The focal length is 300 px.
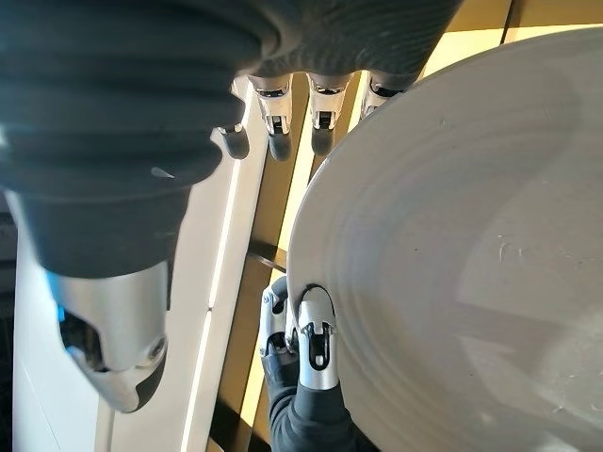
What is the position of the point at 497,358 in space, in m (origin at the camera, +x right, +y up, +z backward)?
(0.117, -0.065, -0.165)

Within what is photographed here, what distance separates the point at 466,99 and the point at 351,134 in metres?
0.042

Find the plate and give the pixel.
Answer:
[471,264]

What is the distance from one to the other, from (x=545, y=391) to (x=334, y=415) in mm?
123

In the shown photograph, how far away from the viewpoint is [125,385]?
0.259ft

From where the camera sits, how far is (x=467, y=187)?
13.5cm

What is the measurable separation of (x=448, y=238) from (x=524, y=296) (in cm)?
4.8

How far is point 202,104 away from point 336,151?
6.8 centimetres

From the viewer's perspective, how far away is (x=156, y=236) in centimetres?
6.3

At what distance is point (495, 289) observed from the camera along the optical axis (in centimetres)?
15.3

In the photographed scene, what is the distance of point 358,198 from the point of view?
13.2 cm

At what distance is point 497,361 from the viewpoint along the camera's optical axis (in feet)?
0.542

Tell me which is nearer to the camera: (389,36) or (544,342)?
(389,36)

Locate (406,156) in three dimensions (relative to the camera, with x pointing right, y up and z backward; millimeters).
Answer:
(49, 34, -122)

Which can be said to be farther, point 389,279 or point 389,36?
point 389,279

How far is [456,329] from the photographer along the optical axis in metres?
0.166

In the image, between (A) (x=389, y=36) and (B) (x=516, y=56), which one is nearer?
(A) (x=389, y=36)

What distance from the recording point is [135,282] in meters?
0.065
